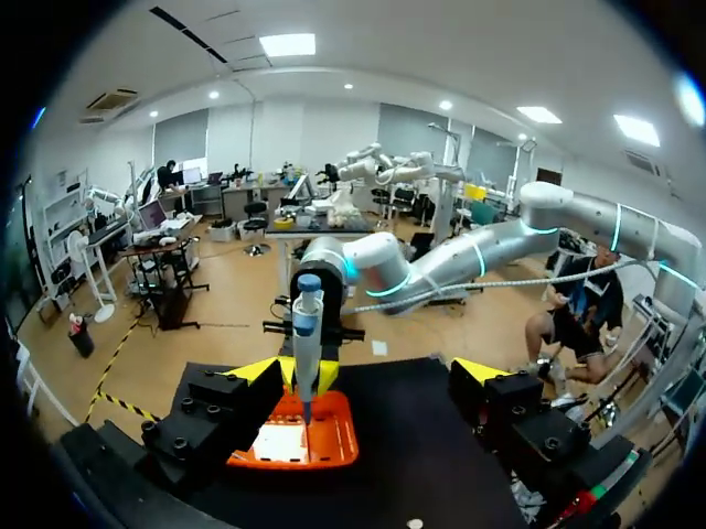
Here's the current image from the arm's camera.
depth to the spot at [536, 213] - 0.38 metres
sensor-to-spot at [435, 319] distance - 1.97 metres
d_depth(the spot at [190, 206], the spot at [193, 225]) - 2.25 metres
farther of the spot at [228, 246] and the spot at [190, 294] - The spot at [228, 246]
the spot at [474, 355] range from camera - 1.61 metres
